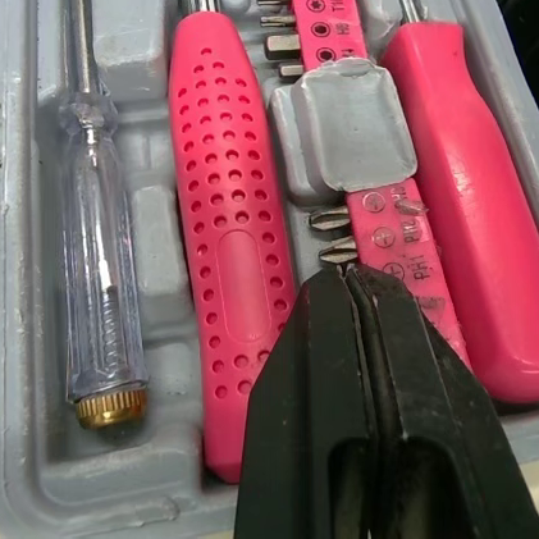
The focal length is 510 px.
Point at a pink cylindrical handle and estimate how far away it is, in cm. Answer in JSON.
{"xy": [242, 282], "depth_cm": 10.0}
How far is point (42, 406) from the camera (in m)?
0.089
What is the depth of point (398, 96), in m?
0.120
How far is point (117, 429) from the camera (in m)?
0.097
